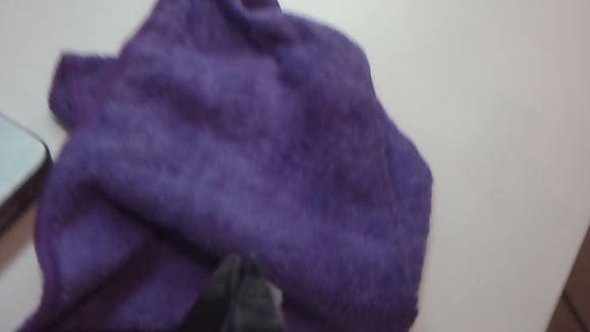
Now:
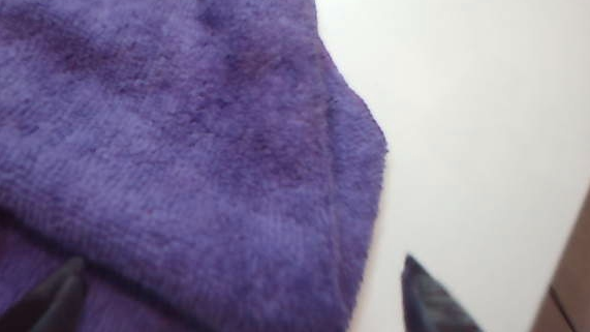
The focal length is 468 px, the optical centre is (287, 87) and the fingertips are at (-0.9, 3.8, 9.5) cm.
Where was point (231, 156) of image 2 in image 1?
[318, 187]
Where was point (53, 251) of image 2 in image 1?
[194, 258]
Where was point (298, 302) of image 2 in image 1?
[384, 293]
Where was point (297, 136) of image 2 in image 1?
[367, 172]
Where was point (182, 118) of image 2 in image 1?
[276, 158]
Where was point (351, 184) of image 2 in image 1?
[407, 207]
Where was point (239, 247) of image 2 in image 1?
[337, 254]
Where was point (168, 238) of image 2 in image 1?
[291, 248]
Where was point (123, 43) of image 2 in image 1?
[228, 101]
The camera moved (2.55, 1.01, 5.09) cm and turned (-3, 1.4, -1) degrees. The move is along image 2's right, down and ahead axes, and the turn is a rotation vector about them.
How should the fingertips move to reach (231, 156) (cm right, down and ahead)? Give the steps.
Same point in image 1: (318, 187)
Lens distortion: small
Corrected for the turn = (318, 187) rotated by (3, -1.4, 1) degrees = (305, 162)
Parallax in x = 305 - 231 = 74 px
Pixels from centre = 305 - 287 = 18 px
Depth = (focal length * move right - pixels from centre * move ahead) / parallax = (468 * 2.55 - 18 * 5.09) / 74 = (1193.4 - 91.62) / 74 = 1101.78 / 74 = 14.9 cm
Right of the camera = (x - centre x) * depth / focal length = (231 - 287) * 14.9 / 468 = -1.8 cm
Down from the camera = (y - centre y) * depth / focal length = (156 - 87) * 14.9 / 468 = 2.2 cm
From the fingertips = (right, down, depth) - fingertips = (-1.8, 2.2, 14.9) - (-0.9, 3.8, 9.5) = (-0.9, -1.6, 5.4) cm
Between the fingers? no
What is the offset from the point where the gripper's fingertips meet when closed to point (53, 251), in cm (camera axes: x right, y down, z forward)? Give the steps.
Same point in image 1: (194, 258)
Lens distortion: small
Corrected for the turn = (194, 258) rotated by (3, -1.4, 1) degrees = (181, 230)
Parallax in x = 181 - 53 = 128 px
Pixels from centre = 181 - 287 = -106 px
Depth = (focal length * move right - pixels from centre * move ahead) / parallax = (468 * 2.55 - (-106) * 5.09) / 128 = (1193.4 - (-539.54)) / 128 = 1732.94 / 128 = 13.5 cm
Right of the camera = (x - centre x) * depth / focal length = (53 - 287) * 13.5 / 468 = -6.8 cm
Down from the camera = (y - centre y) * depth / focal length = (251 - 87) * 13.5 / 468 = 4.7 cm
From the fingertips = (right, down, depth) - fingertips = (-6.8, 4.7, 13.5) - (-0.9, 3.8, 9.5) = (-5.9, 0.9, 4.0) cm
Between the fingers? no
